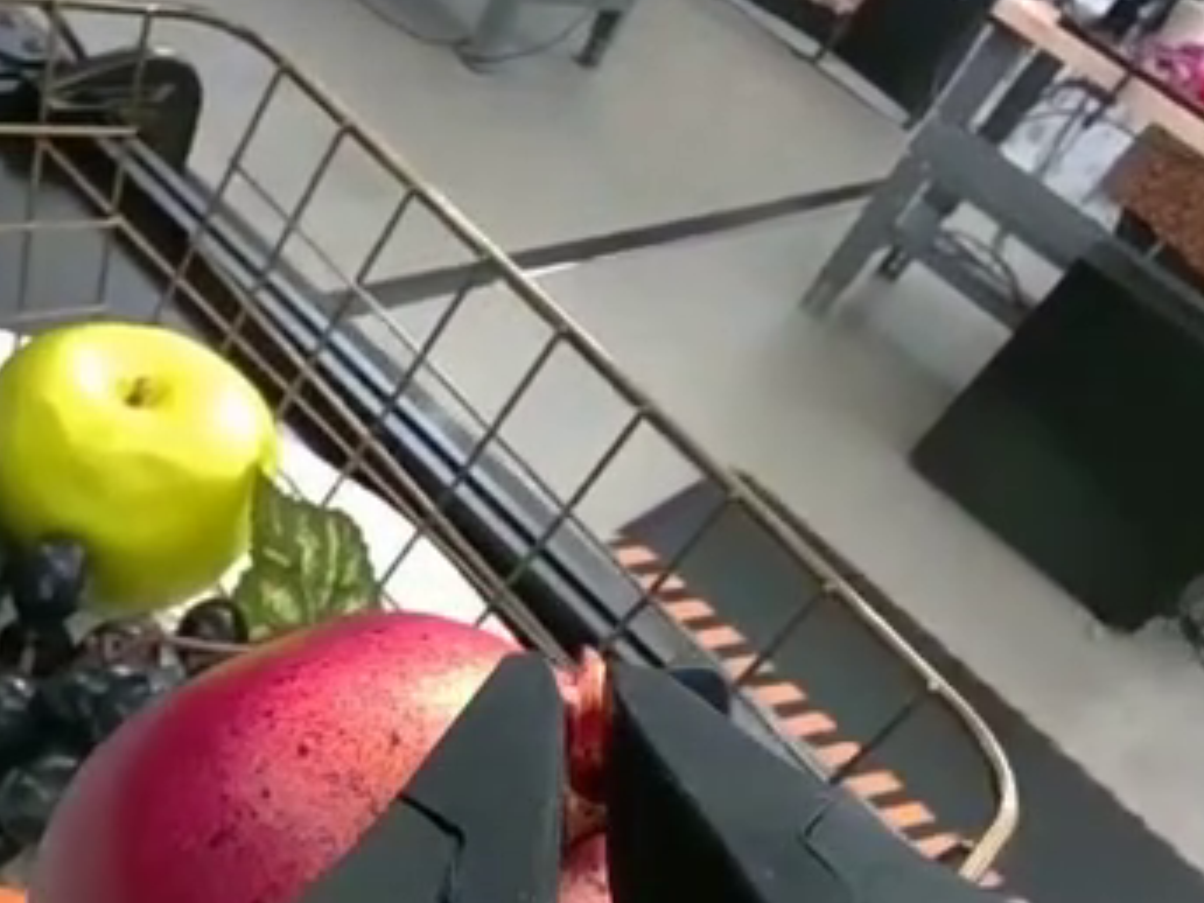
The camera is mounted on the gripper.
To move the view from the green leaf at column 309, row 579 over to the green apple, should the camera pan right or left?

left

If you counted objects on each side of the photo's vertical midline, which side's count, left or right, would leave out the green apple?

right

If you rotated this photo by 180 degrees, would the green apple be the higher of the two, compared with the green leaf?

no

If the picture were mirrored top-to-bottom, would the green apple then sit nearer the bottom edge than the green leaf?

yes

